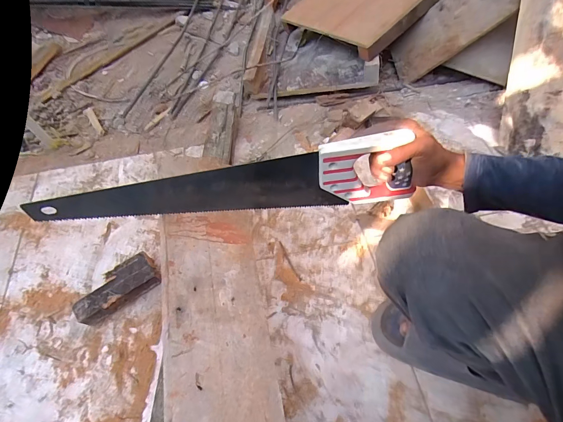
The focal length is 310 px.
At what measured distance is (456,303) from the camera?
27.9 cm

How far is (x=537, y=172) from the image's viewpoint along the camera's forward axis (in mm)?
388

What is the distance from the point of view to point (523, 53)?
0.719 meters

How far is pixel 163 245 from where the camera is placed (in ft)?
1.653

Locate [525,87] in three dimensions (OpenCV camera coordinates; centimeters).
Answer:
(58.2, -29.4, 74.1)

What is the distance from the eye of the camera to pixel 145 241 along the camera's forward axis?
731 millimetres

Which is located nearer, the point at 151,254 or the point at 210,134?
the point at 151,254

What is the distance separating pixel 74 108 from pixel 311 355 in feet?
3.722

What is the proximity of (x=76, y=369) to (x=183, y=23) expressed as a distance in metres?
1.312

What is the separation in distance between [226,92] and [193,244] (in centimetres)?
72.2

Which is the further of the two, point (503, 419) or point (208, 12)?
point (208, 12)

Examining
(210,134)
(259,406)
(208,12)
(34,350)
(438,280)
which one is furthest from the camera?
(208,12)

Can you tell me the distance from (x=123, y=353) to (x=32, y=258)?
0.342 metres

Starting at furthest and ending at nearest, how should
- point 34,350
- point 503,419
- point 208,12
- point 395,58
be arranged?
point 208,12
point 395,58
point 34,350
point 503,419

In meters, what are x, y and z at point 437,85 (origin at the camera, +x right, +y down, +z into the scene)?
(0.488, -0.394, 0.975)

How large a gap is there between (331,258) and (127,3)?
4.908ft

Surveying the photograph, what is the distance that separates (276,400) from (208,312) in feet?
0.512

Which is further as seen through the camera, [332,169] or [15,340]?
[15,340]

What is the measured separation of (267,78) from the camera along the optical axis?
1.025 metres

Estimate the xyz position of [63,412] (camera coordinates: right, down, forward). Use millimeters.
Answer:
(-393, 363, 560)

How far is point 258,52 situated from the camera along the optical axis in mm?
1102

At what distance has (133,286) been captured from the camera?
0.628m

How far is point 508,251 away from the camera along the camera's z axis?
293 millimetres
